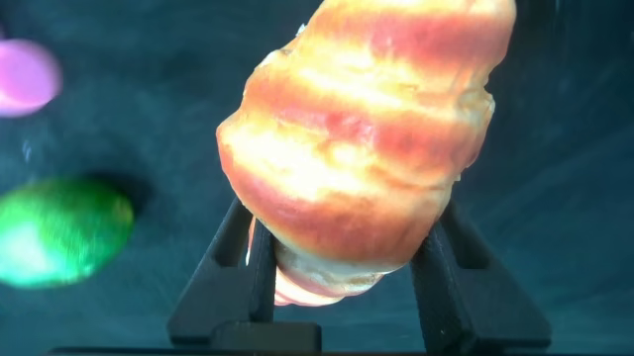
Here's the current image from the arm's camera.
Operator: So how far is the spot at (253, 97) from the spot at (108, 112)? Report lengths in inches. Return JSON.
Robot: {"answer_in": 5.4}
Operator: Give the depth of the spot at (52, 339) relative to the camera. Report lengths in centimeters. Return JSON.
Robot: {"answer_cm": 34.5}
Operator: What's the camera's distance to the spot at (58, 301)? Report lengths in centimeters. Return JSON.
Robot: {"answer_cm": 29.9}
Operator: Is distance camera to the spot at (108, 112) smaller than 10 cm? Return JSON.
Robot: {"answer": false}
